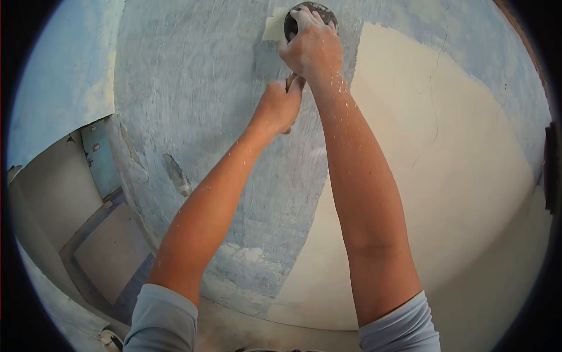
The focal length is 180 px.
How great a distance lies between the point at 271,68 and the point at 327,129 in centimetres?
23.1

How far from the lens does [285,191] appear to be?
51.7 centimetres

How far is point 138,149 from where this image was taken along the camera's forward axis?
1.961ft

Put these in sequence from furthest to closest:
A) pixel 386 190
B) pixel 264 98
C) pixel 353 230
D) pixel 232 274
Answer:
pixel 232 274
pixel 264 98
pixel 353 230
pixel 386 190

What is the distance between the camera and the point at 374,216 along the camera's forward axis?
0.605ft

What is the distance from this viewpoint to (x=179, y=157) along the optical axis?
55.6 centimetres

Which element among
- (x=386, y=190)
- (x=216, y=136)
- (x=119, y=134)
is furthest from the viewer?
(x=119, y=134)

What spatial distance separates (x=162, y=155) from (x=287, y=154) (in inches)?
19.03

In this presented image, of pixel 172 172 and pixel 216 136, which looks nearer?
pixel 216 136

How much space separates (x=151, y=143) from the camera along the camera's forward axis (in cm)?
56.0

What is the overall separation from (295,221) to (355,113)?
43.1cm

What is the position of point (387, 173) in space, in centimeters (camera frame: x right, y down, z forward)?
(13.0, 0.7, 19.6)

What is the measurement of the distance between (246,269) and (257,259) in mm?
161

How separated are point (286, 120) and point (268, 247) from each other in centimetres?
57.6

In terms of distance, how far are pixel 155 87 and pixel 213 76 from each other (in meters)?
0.25

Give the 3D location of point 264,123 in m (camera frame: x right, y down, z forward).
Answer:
(-0.027, -0.063, 0.250)

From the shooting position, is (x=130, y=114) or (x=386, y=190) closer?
(x=386, y=190)

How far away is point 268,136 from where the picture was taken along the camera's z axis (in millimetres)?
251

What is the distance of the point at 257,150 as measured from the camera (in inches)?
9.72

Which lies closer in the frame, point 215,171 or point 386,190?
point 386,190

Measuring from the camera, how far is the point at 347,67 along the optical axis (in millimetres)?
323

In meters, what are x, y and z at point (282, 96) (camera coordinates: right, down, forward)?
(-0.001, -0.108, 0.258)

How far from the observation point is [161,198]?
715mm
